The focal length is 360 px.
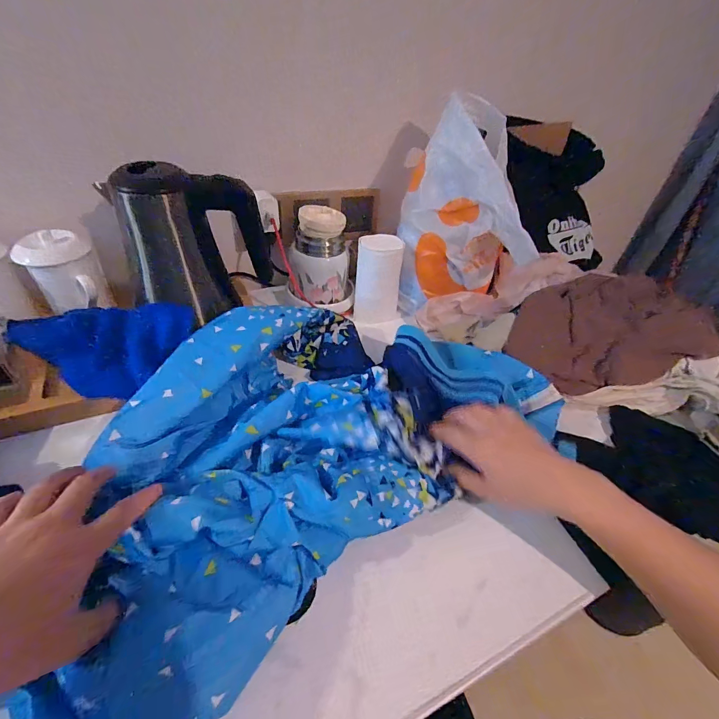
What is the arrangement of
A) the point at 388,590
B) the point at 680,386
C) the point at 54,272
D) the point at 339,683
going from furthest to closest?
the point at 680,386, the point at 54,272, the point at 388,590, the point at 339,683

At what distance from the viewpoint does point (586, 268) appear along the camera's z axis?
71.6cm

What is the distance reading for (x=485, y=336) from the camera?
537mm

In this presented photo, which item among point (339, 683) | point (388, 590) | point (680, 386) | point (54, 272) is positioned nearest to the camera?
point (339, 683)

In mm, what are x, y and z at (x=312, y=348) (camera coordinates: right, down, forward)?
(-66, -16, 506)

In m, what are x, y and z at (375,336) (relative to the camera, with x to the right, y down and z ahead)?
(0.029, -0.041, 0.648)

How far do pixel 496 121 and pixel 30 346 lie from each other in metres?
0.689

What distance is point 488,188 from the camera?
1.565 ft

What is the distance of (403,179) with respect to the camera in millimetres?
650

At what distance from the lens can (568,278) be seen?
64.0cm

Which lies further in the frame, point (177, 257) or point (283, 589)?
point (177, 257)

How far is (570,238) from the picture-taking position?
694 mm

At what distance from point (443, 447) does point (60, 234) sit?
1.719 ft

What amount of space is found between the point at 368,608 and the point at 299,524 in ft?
0.339

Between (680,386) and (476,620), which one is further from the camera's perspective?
(680,386)

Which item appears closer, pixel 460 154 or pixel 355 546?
pixel 355 546

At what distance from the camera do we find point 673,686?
0.426 m

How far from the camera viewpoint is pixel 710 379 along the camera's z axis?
494 millimetres

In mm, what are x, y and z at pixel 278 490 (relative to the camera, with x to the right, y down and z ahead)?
(-68, 110, 304)

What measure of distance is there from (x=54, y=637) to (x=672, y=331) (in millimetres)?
700

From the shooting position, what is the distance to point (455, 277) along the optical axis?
0.586 meters

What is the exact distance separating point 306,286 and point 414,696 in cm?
49.5

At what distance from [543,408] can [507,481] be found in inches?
5.27
